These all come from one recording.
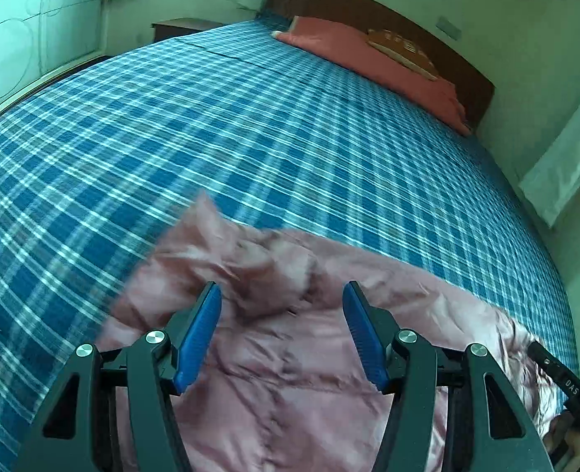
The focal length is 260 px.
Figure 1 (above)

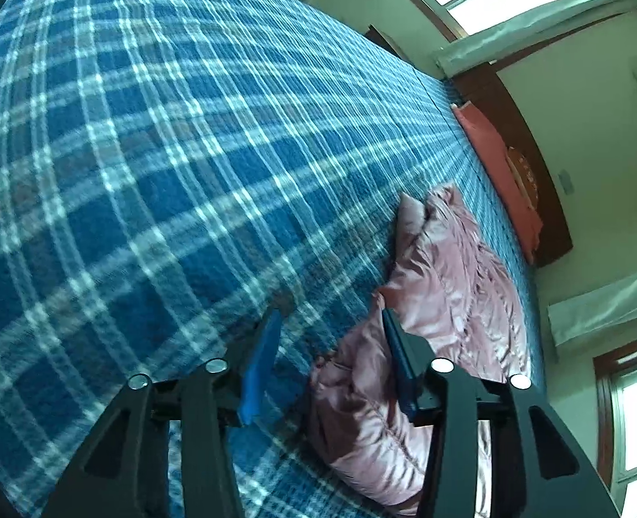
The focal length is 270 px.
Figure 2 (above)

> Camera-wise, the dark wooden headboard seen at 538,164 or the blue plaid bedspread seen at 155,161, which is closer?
The blue plaid bedspread.
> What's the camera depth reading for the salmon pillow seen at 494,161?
1148 millimetres.
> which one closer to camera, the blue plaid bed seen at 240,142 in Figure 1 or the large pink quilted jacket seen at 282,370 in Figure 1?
The large pink quilted jacket.
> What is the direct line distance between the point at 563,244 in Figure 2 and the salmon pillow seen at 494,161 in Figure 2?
995 millimetres.
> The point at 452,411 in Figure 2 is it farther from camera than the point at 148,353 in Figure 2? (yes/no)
No.
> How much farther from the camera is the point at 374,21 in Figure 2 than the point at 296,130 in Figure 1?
1059 millimetres.
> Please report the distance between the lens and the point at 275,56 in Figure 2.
193 millimetres.
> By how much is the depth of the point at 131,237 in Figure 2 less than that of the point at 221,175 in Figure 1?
146 millimetres.
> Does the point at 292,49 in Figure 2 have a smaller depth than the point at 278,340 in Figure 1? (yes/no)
No.
